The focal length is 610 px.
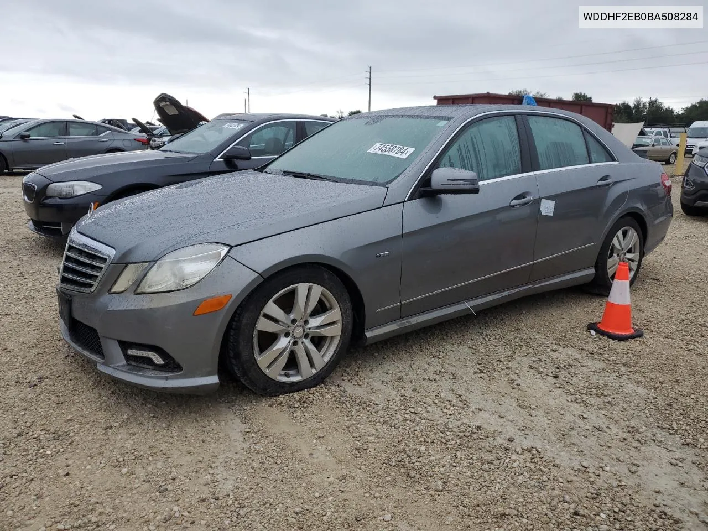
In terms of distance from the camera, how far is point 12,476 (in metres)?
2.62

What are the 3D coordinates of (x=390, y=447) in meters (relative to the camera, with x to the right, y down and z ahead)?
(0.17, 0.86, 2.89)

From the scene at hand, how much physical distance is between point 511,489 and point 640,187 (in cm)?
338

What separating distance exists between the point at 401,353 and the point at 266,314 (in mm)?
1198

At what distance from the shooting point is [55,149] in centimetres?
1452

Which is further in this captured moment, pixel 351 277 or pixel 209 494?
pixel 351 277

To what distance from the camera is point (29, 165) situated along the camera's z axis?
14727 mm

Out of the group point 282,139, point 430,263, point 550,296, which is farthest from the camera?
point 282,139

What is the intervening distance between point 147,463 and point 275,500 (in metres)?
0.65

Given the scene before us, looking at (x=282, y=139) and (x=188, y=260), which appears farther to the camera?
(x=282, y=139)

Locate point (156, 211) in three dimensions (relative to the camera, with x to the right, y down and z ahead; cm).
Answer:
(-113, -31, 349)

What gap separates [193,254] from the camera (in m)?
2.95

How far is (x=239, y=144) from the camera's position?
21.7 feet

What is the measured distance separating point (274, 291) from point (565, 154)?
2716mm

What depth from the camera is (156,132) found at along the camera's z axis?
28484 mm

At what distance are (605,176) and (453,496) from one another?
319cm

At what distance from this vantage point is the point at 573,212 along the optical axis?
14.8ft

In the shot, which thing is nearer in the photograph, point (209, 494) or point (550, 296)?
point (209, 494)

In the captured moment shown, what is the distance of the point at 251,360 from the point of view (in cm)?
310

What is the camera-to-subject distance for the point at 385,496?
2541mm

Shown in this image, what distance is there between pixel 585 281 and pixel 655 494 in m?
2.49

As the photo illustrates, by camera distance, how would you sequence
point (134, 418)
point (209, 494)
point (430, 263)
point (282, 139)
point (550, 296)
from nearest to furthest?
point (209, 494) → point (134, 418) → point (430, 263) → point (550, 296) → point (282, 139)

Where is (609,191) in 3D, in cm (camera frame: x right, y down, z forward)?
(199, -58, 478)
